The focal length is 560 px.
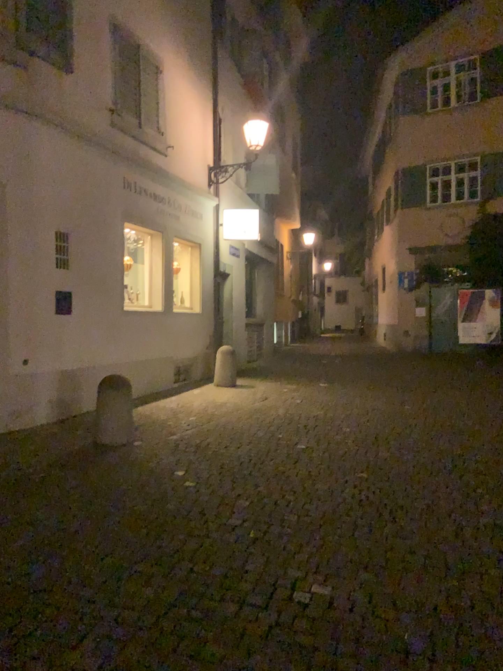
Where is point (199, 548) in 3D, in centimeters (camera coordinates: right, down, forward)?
(-31, 133, 338)

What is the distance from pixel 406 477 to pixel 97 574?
278 cm

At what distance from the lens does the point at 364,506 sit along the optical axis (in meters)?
4.12

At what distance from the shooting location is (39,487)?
426cm

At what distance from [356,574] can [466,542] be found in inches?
35.1

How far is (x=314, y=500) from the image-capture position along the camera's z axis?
4223 mm

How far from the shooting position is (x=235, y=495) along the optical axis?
4.28m

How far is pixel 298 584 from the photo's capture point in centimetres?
297

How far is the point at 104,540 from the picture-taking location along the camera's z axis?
3461 mm

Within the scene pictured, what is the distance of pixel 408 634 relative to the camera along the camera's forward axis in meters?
2.56

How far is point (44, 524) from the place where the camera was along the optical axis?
3.64m

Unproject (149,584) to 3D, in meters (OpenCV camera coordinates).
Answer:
(-0.53, 1.35, 2.94)

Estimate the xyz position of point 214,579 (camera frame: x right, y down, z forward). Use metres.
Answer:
(-0.19, 1.35, 3.01)

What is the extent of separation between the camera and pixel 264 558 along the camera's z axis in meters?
3.27
